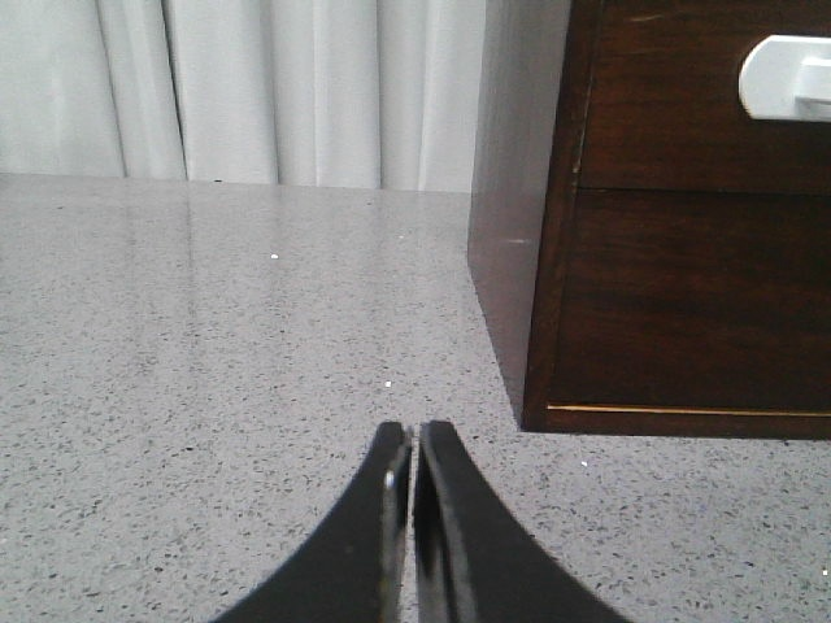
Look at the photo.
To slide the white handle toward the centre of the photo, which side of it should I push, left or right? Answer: right
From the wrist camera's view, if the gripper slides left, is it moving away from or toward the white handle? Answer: away from
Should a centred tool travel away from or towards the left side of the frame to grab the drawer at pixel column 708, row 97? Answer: away from
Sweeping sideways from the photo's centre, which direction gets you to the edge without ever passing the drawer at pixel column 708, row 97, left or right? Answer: left
